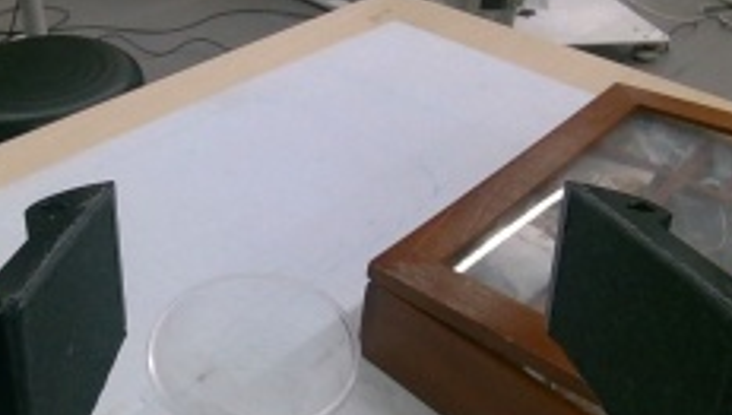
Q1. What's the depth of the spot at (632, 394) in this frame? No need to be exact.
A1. 9 centimetres

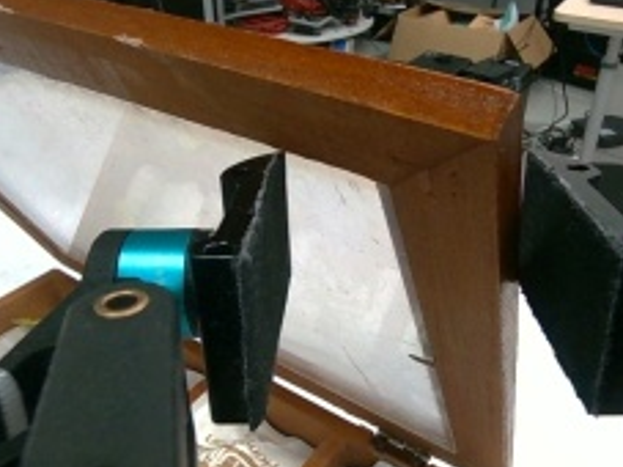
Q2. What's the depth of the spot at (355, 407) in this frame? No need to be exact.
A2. 24 centimetres

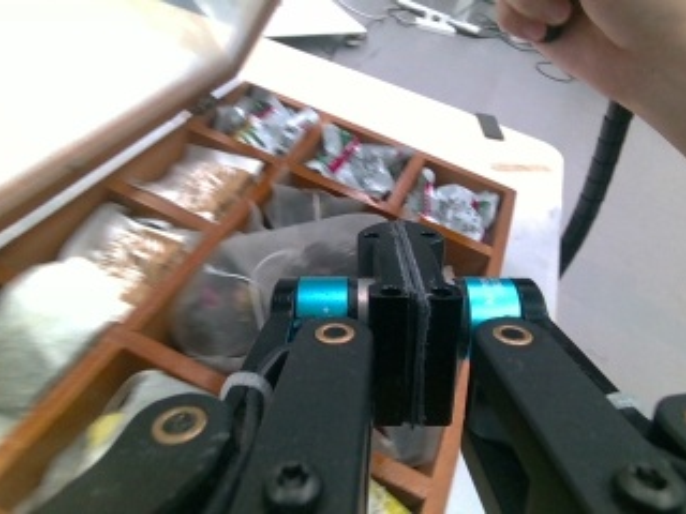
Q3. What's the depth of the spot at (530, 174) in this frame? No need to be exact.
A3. 43 centimetres

